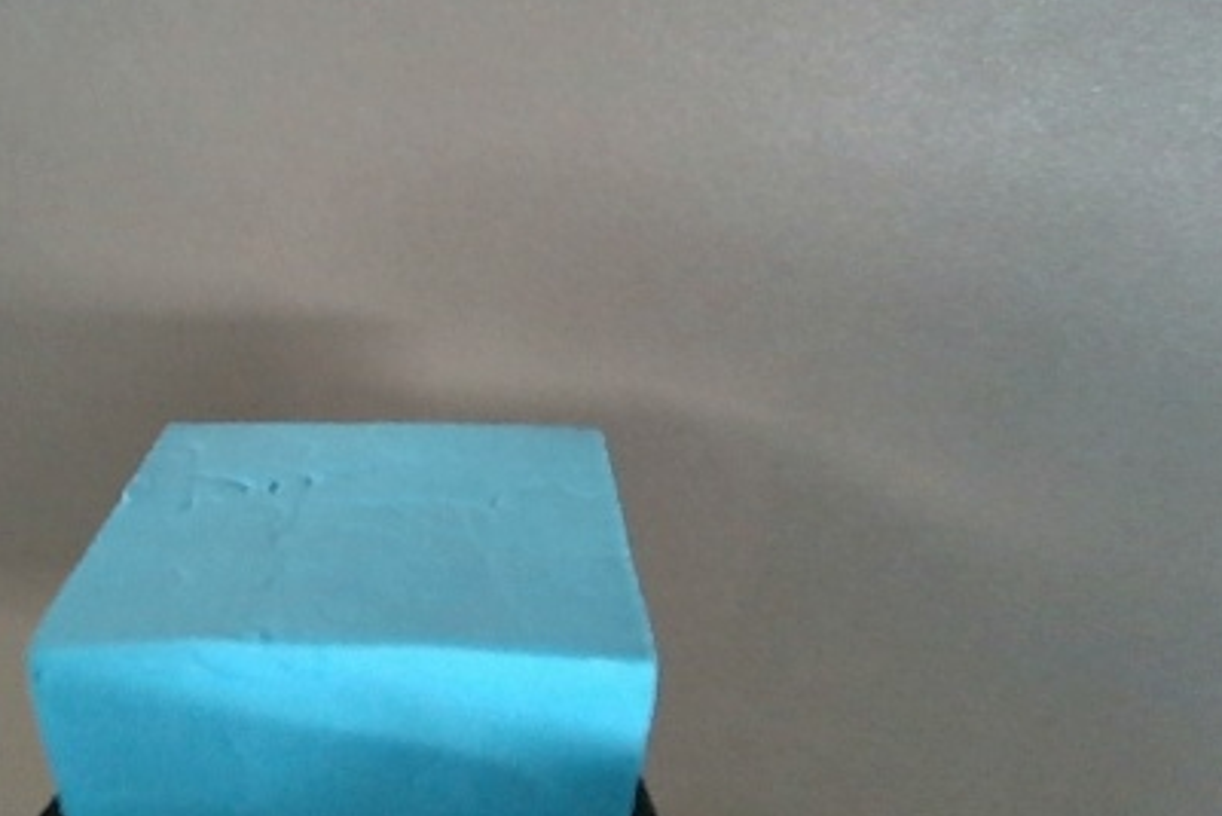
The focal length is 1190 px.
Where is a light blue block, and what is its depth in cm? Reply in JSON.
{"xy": [346, 655], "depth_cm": 11.1}
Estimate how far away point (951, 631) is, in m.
0.246
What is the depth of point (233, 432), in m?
0.158
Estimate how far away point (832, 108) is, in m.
0.216
